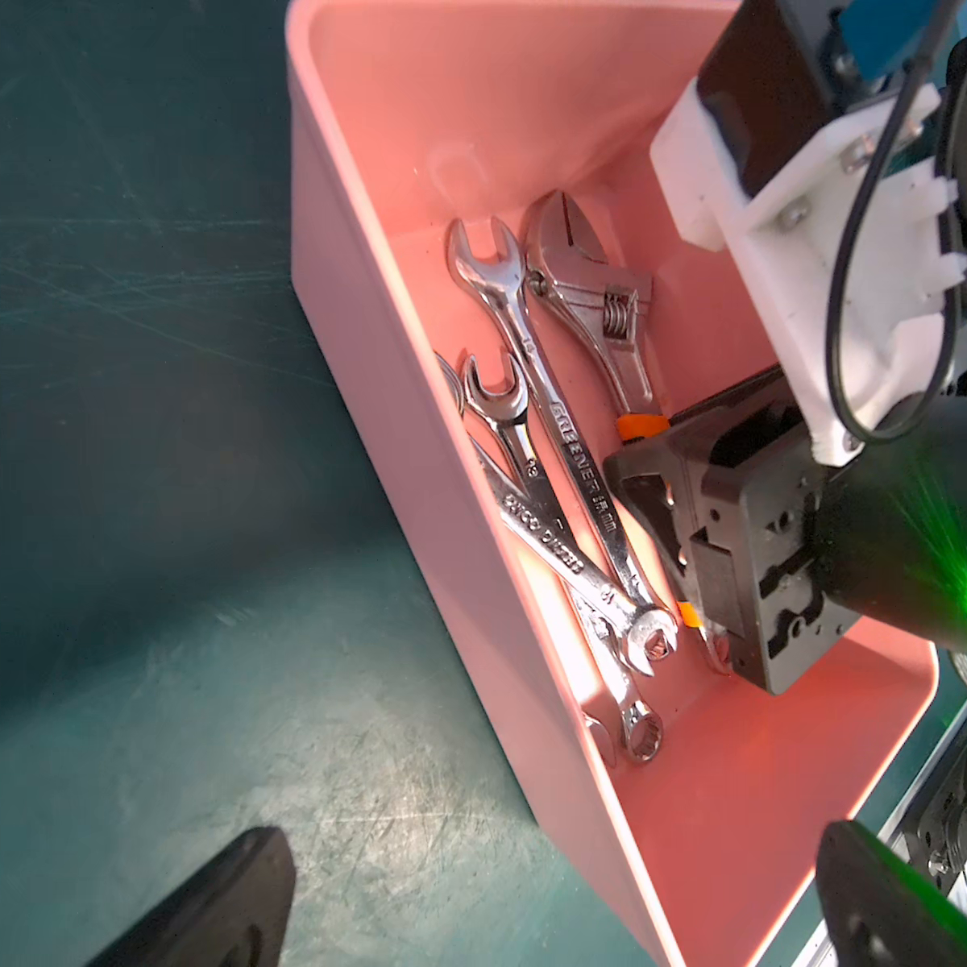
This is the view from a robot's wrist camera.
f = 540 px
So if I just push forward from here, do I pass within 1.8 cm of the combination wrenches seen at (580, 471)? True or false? true
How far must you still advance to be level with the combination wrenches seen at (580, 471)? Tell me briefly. About 13.4 cm along the axis.
